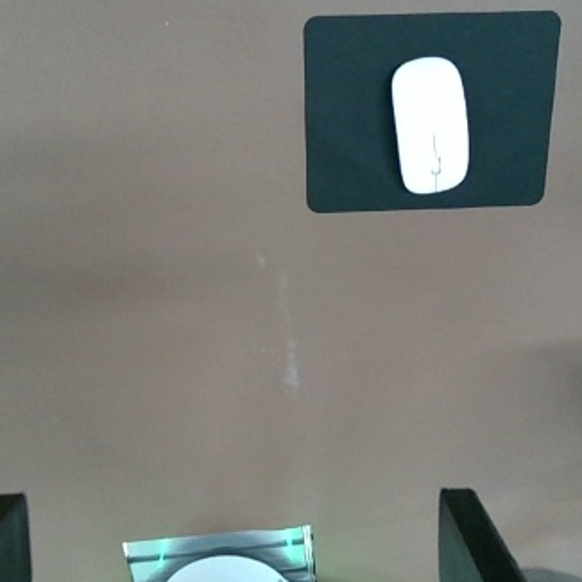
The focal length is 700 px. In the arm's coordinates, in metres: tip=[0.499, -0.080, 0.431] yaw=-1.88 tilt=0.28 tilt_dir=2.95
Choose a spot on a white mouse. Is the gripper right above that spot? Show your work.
White mouse: pixel (428, 99)
Where the gripper would land: (249, 128)
Gap right in the image: about 0.144 m
Gap up in the image: about 0.023 m
Image right, in the arm's axes = (cos(yaw), sin(yaw)) = (cos(-1.88), sin(-1.88)) = (-0.304, -0.953)
Image up, in the arm's axes = (-sin(yaw), cos(yaw)) = (0.953, -0.304)
Move = gap right * image right + gap up * image up = 0.144 * (-0.304, -0.953) + 0.023 * (0.953, -0.304) = (-0.022, -0.144) m
Target = tip + move = (0.499, -0.080) + (-0.022, -0.144) = (0.477, -0.224) m
Length of the move = sqrt((-0.022)^2 + (-0.144)^2) = 0.146 m
Lined up (within 0.02 m)? 0.146 >= 0.02, so no
